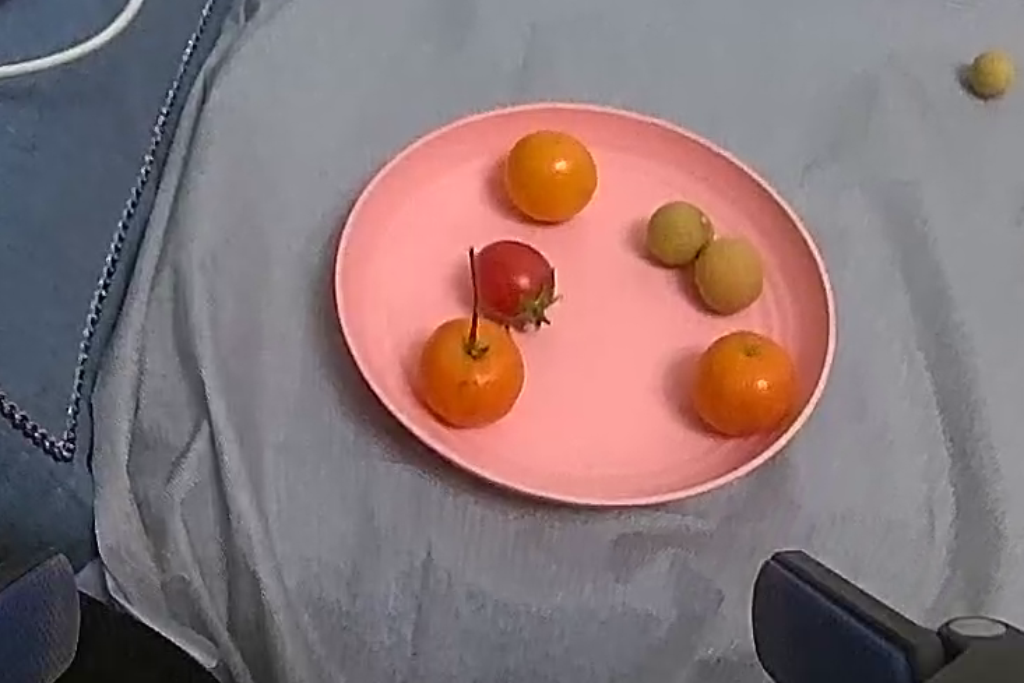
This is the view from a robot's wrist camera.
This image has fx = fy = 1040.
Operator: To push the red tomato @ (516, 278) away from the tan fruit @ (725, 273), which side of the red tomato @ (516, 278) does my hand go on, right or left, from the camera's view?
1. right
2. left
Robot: 1
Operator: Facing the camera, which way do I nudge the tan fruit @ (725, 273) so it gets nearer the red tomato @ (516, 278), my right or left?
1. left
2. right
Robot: 2
